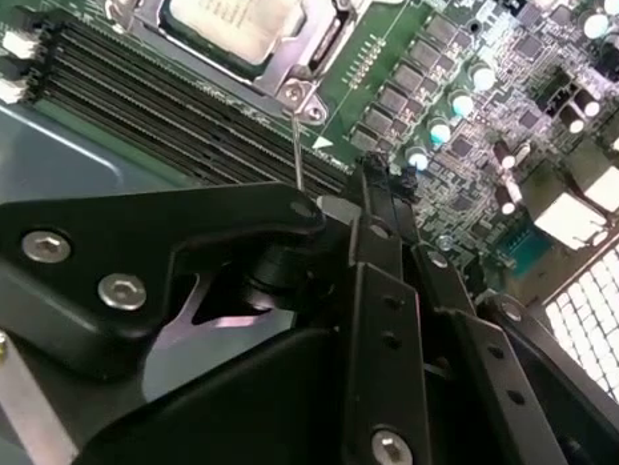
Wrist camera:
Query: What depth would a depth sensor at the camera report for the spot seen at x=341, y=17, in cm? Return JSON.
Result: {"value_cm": 18.8}
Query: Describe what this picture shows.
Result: A black robotic hand or gripper with metal screws reaches over a green computer motherboard, near the processor socket and a row of memory slots.
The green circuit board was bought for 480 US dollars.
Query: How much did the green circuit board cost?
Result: 480 US dollars
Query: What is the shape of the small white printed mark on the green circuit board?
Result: A triangle
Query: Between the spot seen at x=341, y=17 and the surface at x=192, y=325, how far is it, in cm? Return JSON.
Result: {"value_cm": 13.4}
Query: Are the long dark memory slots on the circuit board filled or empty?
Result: The memory slots look empty.
